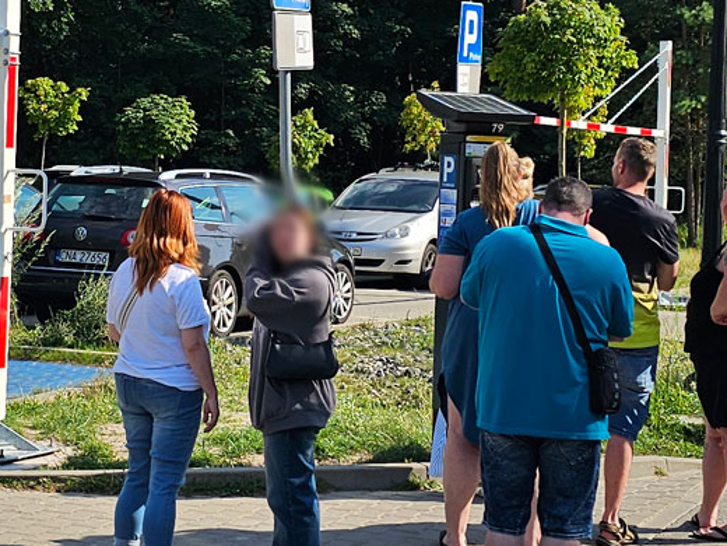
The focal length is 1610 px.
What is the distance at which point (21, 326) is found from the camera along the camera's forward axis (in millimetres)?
15733

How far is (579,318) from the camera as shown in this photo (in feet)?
19.4

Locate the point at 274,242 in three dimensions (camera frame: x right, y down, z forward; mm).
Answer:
(-304, -105, 5760)

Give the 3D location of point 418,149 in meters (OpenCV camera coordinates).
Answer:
(1.32, -2.90, 38.09)

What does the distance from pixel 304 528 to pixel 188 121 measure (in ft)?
104

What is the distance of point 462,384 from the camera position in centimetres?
701

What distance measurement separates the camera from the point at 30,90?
1587 inches

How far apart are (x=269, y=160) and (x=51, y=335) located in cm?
916

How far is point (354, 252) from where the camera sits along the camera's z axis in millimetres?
21736

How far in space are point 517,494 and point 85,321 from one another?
9.38 metres

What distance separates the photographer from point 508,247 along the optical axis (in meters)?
5.94

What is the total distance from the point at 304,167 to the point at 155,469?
1.33 m

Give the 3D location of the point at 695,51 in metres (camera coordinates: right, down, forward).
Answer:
(8.72, -5.85, 41.88)

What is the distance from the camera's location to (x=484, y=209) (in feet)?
22.5

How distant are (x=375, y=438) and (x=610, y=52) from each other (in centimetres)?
2235

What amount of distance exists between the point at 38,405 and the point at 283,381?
17.8 ft

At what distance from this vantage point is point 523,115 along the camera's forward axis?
946cm

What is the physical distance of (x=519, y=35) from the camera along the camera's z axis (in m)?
31.3
